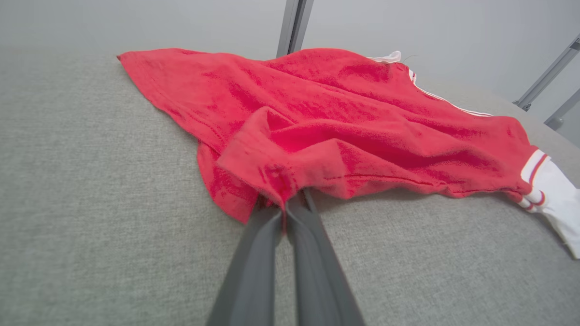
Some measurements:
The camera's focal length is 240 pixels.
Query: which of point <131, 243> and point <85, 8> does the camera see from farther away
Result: Point <85, 8>, it's more distant.
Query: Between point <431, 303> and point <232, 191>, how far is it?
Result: I get 13 cm.
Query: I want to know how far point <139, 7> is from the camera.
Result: About 48 cm.
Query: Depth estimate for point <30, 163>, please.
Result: Roughly 14 cm.
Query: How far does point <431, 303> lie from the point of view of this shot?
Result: 13 cm.
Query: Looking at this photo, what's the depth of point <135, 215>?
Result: The depth is 13 cm.
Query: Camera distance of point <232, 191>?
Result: Around 14 cm.
